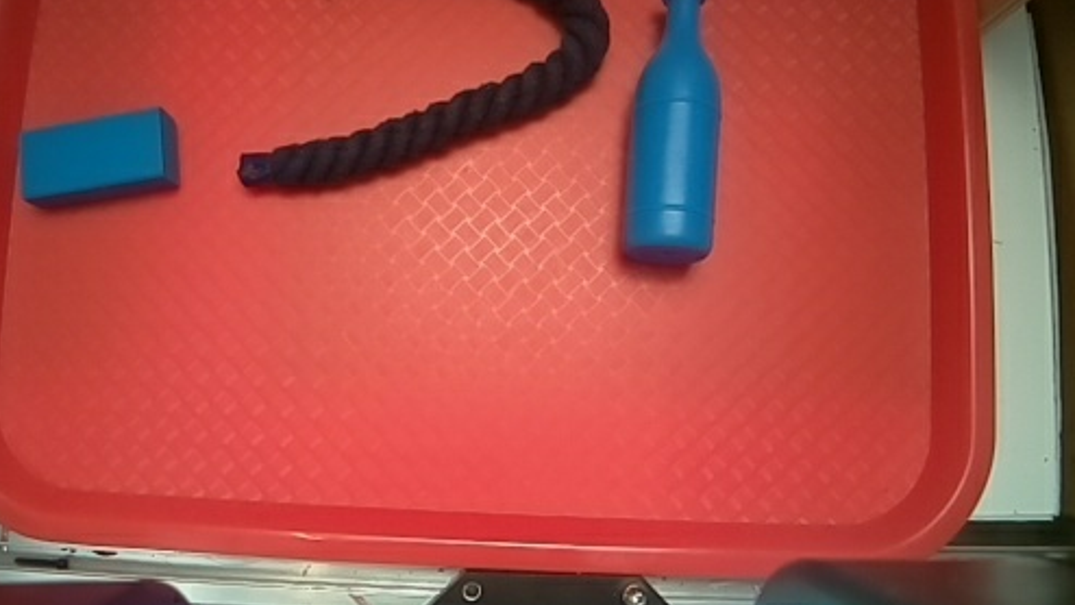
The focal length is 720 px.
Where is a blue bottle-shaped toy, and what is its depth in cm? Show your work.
Location: (669, 125)
Opposite edges: (634, 117), (719, 122)
Span in pixels = √((719 - 634)² + (122 - 117)²) = 85 px
True span ≈ 3.2 cm
Distance = focal length × true span / span in pixels = 720 × 3.2 / 85 = 27.1 cm
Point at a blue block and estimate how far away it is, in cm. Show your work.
Location: (103, 155)
Opposite edges: (20, 172), (176, 145)
Span in pixels = √((176 - 20)² + (172 - 145)²) = 158 px
True span ≈ 6.6 cm
Distance = focal length × true span / span in pixels = 720 × 6.6 / 158 = 30.1 cm
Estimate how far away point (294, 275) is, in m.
0.29
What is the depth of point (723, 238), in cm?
28.4
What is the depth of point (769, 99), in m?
0.29
